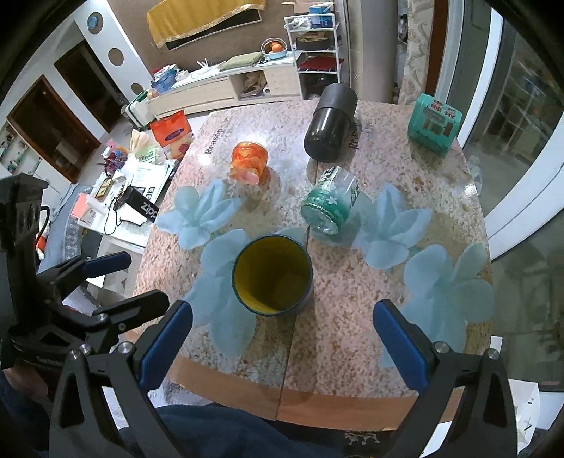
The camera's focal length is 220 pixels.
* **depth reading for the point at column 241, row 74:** 1.52 m
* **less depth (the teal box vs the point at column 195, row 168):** The teal box
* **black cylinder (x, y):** column 329, row 123
